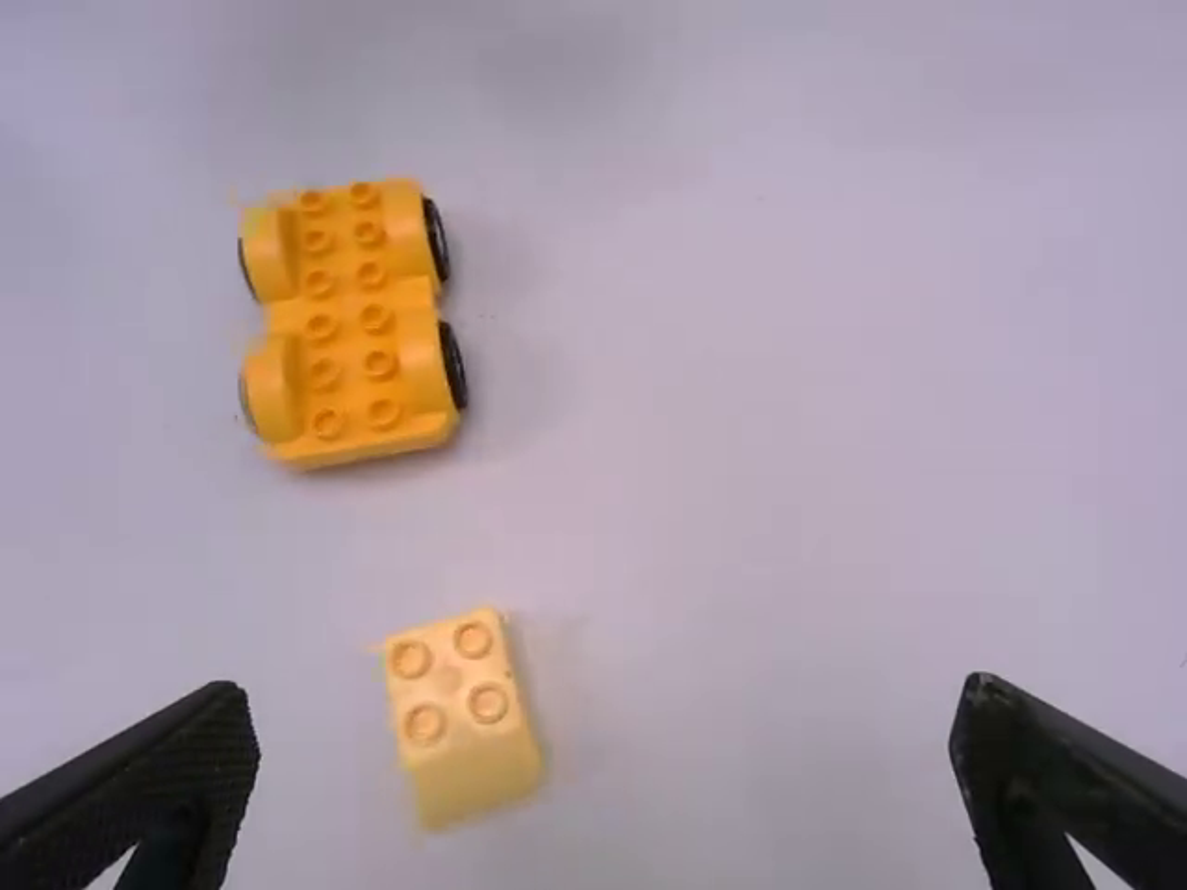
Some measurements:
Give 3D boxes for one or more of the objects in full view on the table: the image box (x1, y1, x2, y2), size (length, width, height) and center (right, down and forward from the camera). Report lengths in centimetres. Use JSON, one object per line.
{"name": "light yellow toy block", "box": [382, 608, 543, 829], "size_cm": [4.5, 3.1, 2.9], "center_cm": [-3.2, 6.9, 18.3]}
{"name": "orange toy car base", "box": [239, 180, 467, 467], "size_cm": [8.7, 5.9, 3.6], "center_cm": [-7.1, -3.6, 22.4]}

